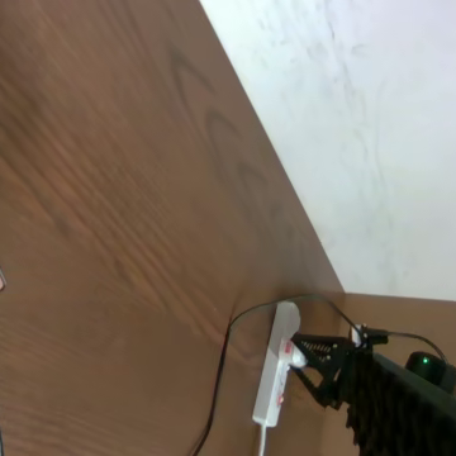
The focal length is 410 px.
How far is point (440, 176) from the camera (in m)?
0.653
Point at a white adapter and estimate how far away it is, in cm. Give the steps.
Location: (284, 355)
Edges: (271, 426), (297, 307)
Span in the image = sqrt((297 - 271)^2 + (426 - 307)^2) = 122 px
Actual span ≈ 20.2 cm
Distance = focal length * actual span / span in the image = 410 * 20.2 / 122 = 67.9 cm
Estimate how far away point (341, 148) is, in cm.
66.2
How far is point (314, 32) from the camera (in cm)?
50.0
